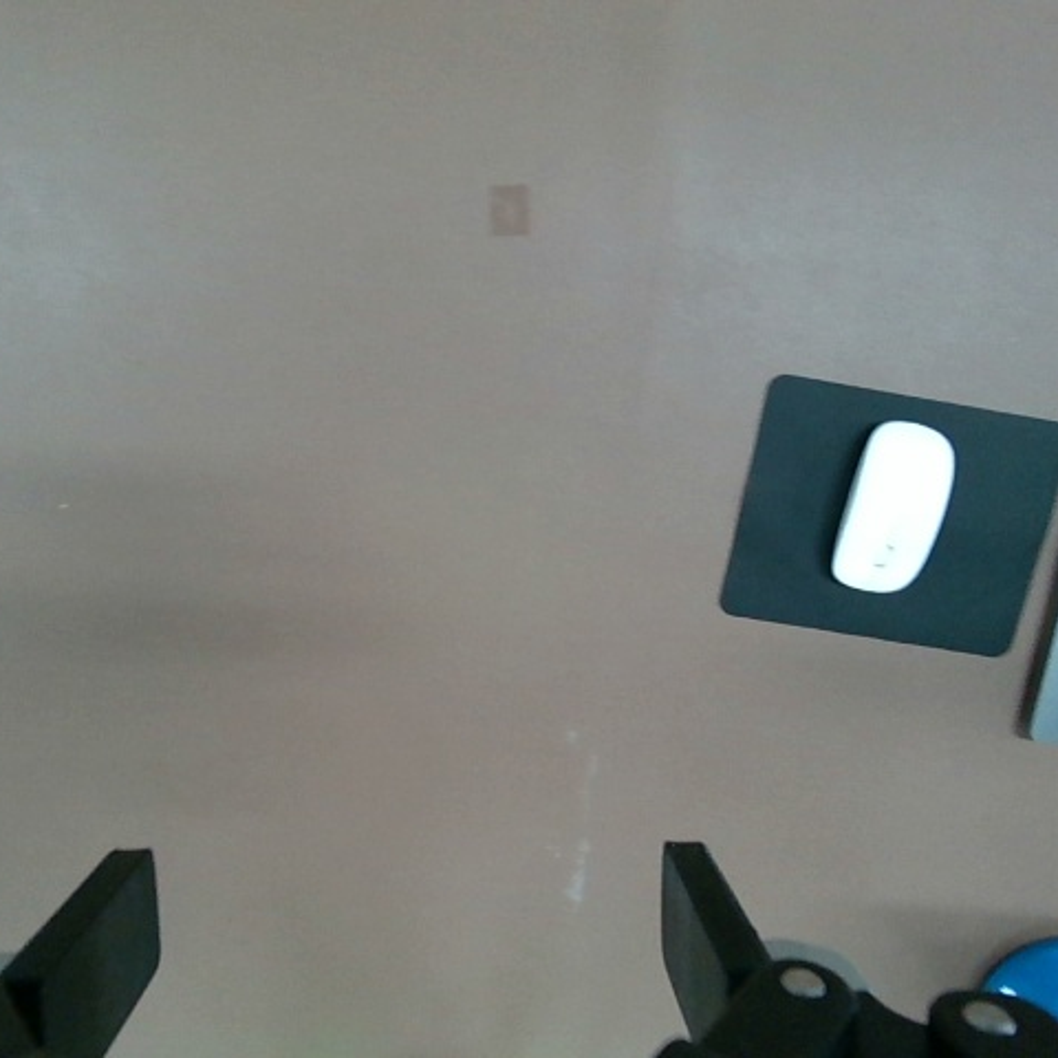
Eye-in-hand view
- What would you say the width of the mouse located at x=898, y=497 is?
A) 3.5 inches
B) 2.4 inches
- B) 2.4 inches
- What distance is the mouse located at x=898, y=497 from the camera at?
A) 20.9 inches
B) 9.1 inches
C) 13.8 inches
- A) 20.9 inches
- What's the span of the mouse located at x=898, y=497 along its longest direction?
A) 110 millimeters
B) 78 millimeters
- A) 110 millimeters
